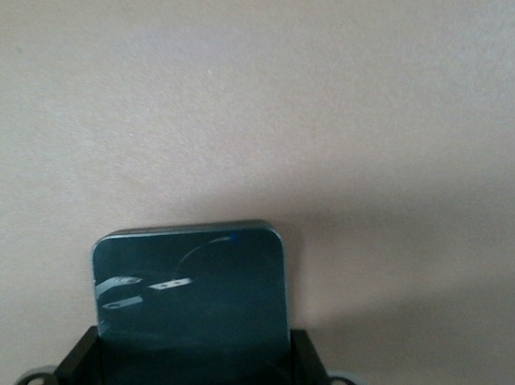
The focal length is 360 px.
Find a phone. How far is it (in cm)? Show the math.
Location: (195, 330)
Edge pixels: (100, 338), (288, 325)
Span in pixels = √((288 − 100)² + (338 − 325)²) = 188 px
True span ≈ 7.1 cm
Depth = focal length × true span ÷ span in pixels = 360 × 7.1 ÷ 188 = 13.6 cm
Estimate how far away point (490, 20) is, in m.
0.137
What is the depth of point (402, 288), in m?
0.146
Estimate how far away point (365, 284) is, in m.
0.147
